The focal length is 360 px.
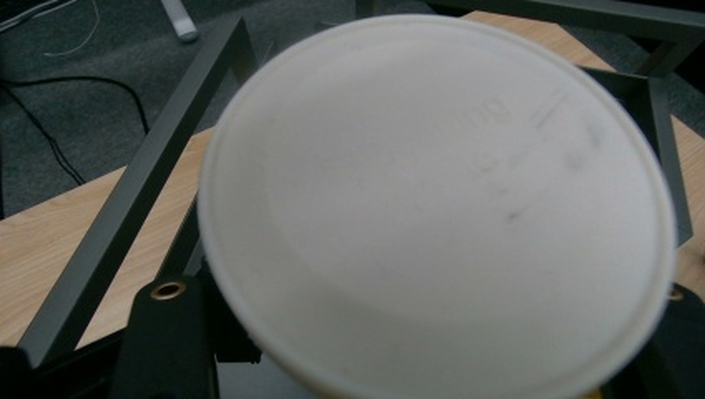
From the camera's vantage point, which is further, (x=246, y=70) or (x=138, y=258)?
(x=138, y=258)

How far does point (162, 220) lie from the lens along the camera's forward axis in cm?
41.8

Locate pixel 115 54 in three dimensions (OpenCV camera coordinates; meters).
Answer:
(-0.977, -0.601, 1.474)

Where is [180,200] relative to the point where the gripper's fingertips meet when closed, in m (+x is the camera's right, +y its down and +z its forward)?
(-0.215, -0.007, 0.317)

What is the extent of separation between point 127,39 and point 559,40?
166.7 cm

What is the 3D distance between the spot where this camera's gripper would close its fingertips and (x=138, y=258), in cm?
38.0

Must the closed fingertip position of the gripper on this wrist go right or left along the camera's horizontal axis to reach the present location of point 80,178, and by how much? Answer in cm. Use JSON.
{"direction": "left", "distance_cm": 92.7}

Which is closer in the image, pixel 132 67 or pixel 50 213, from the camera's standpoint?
pixel 50 213

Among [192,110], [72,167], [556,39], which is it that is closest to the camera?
[192,110]

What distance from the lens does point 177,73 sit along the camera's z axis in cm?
142.8

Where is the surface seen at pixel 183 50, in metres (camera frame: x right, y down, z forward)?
(-0.699, -0.618, 1.485)

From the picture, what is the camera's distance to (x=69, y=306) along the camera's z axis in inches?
6.53

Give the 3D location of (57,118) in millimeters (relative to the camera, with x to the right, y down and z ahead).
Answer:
(-1091, -299, 1321)

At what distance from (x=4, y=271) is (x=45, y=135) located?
1.183m

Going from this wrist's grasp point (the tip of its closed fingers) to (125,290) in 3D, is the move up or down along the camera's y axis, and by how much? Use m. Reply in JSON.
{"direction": "down", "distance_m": 0.089}

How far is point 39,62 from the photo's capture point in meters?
1.448

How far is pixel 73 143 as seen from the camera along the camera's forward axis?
4.179 ft

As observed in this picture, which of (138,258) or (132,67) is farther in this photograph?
(132,67)

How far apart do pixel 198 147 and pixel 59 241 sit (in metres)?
0.188

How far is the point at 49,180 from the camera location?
1207 millimetres

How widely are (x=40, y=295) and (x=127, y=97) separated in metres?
1.227

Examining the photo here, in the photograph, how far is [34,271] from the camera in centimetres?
39.2

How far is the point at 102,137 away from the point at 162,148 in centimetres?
135.5

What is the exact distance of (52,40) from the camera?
1.504 m

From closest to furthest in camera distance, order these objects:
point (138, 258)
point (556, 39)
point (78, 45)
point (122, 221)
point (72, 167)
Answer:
point (122, 221) → point (138, 258) → point (556, 39) → point (72, 167) → point (78, 45)

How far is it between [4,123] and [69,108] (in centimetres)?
21.7

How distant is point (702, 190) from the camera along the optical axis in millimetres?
372
